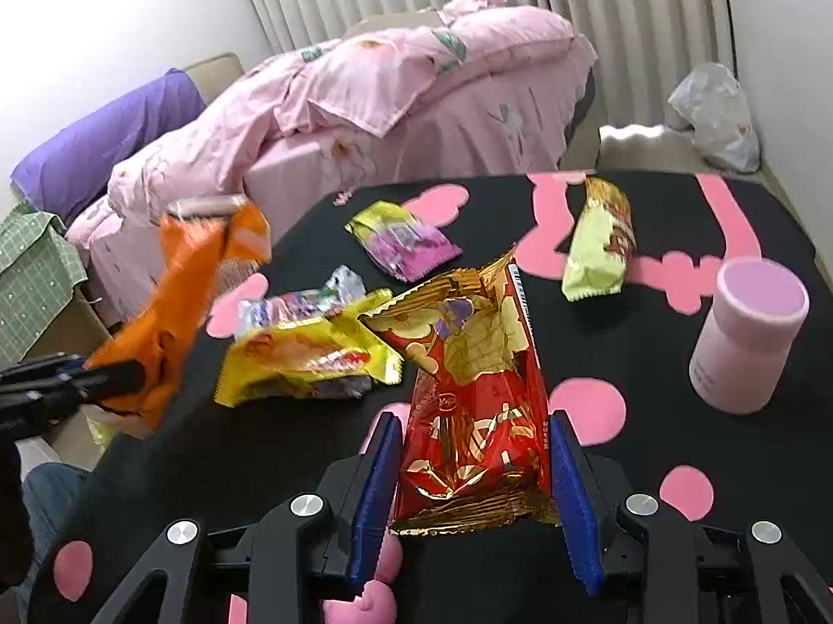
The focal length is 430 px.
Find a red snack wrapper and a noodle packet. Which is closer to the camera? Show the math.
Red snack wrapper: at (476, 432), depth ~ 11.8 cm
Noodle packet: at (407, 247), depth ~ 34.7 cm
Compare the depths: 11.8 < 34.7
Closer: red snack wrapper
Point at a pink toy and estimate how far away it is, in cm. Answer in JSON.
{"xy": [360, 622], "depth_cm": 12.5}
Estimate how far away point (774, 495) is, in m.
0.15
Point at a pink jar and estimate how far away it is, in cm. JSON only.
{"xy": [758, 312], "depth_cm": 15.8}
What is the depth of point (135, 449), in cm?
23.7
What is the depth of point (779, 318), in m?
0.15
